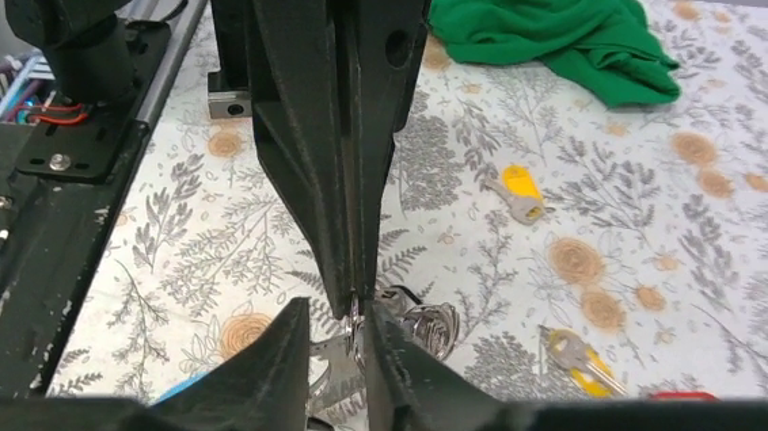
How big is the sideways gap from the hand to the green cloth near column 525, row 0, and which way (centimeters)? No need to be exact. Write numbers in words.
Seventeen centimetres right.
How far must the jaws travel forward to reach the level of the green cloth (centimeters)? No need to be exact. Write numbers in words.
Forty centimetres.
